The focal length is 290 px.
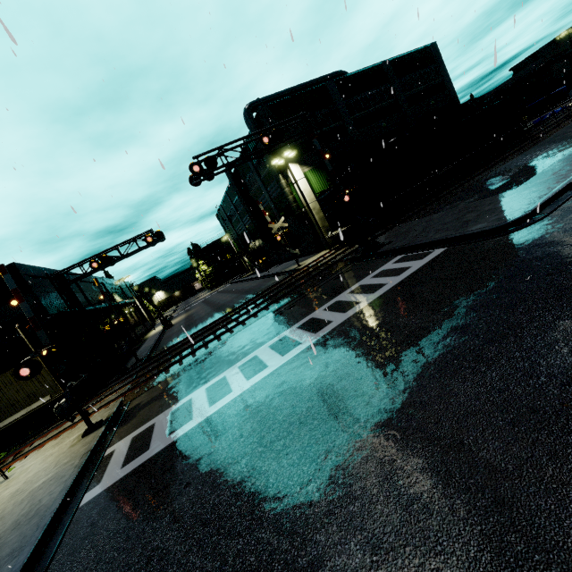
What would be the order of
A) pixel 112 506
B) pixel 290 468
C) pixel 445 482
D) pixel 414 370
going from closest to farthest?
pixel 445 482
pixel 290 468
pixel 414 370
pixel 112 506

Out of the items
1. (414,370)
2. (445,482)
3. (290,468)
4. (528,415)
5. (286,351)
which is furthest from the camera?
(286,351)

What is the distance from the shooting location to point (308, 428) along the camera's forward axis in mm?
5641

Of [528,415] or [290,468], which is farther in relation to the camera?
[290,468]

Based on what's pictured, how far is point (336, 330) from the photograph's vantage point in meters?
9.51

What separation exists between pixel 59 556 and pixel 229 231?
59946mm

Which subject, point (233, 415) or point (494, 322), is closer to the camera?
point (494, 322)

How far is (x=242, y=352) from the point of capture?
12500mm

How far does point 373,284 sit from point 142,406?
1138 cm

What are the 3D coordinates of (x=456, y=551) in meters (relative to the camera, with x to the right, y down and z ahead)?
(1.68, 2.62, 2.82)

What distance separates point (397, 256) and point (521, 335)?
31.3ft

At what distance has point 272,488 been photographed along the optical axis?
472cm

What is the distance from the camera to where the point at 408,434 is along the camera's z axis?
434cm

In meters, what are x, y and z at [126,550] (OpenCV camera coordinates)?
(-2.83, 4.70, 5.07)

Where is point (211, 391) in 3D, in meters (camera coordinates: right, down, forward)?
(-2.63, 3.73, 10.07)

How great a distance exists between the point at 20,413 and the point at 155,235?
13.8 metres

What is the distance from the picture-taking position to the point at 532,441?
3391mm

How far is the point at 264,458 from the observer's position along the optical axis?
5504 mm

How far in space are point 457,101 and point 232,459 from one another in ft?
148

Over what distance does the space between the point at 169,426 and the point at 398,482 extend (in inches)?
304

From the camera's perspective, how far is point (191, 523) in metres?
4.90

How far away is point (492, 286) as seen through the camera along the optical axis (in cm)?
710

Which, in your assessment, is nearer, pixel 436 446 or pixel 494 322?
pixel 436 446
